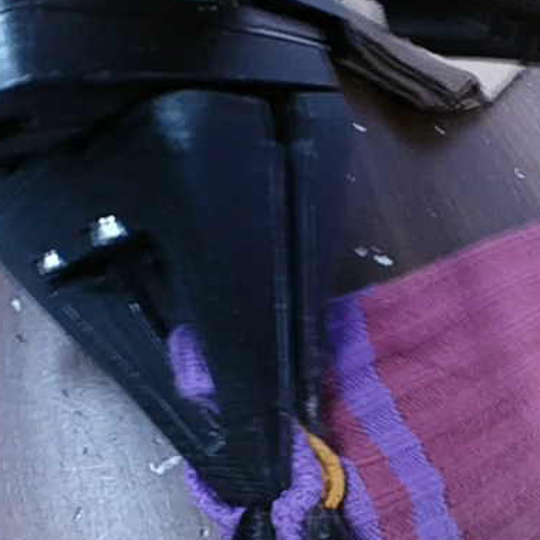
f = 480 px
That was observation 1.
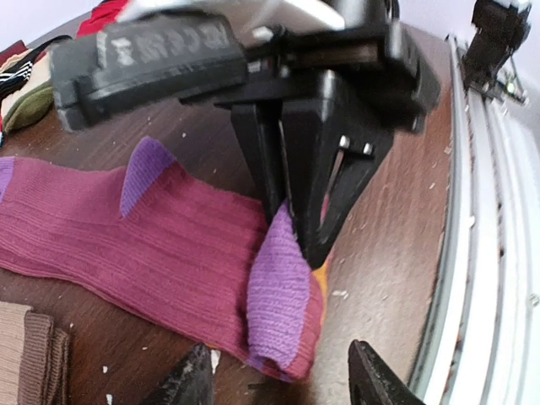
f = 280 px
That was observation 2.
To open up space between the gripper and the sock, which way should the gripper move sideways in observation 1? left
